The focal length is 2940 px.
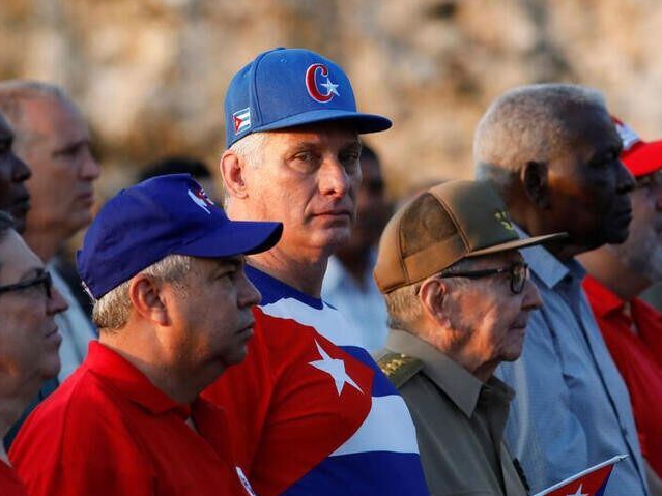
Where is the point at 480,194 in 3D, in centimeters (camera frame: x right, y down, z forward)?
(42, -15, 833)

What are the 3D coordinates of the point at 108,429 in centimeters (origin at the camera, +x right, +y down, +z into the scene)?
(-43, 35, 569)

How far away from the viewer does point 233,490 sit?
609cm

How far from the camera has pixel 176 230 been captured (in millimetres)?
6143

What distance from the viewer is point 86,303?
40.2ft

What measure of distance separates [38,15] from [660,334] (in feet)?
63.5

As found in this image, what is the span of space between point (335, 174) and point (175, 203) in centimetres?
90

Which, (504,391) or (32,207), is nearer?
(504,391)

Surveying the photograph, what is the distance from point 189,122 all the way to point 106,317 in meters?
22.4

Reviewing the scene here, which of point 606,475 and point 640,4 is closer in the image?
point 606,475

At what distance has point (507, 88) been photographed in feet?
92.9

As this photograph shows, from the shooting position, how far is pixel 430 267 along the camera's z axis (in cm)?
811

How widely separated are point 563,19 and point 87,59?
4747 millimetres

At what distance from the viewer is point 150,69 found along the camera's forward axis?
1120 inches

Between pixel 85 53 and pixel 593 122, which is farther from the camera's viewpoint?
pixel 85 53

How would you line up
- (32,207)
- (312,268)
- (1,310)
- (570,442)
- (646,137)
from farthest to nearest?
1. (646,137)
2. (32,207)
3. (570,442)
4. (312,268)
5. (1,310)

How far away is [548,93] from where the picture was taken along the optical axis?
10.0 meters

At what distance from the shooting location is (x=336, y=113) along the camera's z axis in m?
7.03

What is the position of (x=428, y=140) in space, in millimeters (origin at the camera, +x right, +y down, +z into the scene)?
(969, -1072, 29240)

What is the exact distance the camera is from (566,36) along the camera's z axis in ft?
96.2

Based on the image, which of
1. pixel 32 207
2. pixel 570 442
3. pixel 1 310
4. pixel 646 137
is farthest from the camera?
pixel 646 137

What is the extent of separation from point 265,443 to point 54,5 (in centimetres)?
2309

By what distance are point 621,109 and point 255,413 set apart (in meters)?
22.4
